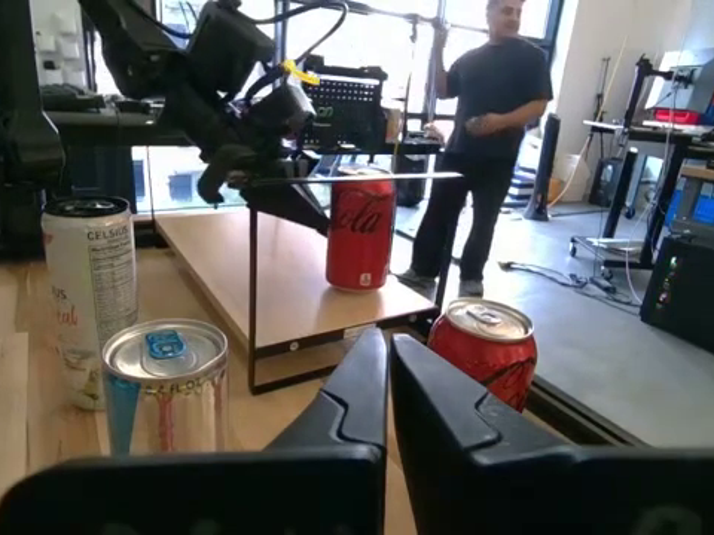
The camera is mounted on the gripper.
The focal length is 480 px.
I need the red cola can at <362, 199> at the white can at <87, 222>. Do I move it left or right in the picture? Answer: left
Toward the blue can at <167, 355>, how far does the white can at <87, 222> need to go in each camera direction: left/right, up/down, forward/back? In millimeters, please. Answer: 93 millimetres to the right, 68 millimetres down, 105 millimetres back
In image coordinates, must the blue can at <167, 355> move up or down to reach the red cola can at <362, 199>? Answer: up
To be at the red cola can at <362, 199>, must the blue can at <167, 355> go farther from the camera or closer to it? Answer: farther
